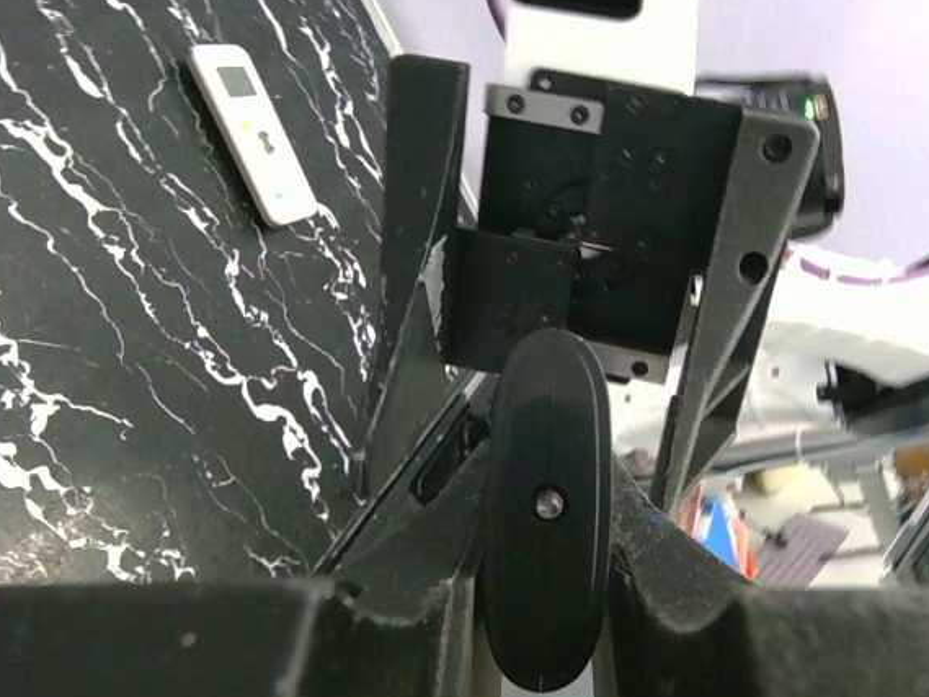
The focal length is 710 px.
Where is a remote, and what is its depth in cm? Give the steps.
Pixel: (221, 62)
Endpoints: (211, 45), (296, 221)
Span in pixels = sqrt((296 - 211)^2 + (221 - 45)^2) = 195 px
Physical span ≈ 13.3 cm
Distance from the camera = focal length * physical span / span in pixels = 710 * 13.3 / 195 = 48.4 cm
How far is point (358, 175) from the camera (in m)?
0.636
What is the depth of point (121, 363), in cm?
40.9
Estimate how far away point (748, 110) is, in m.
0.192
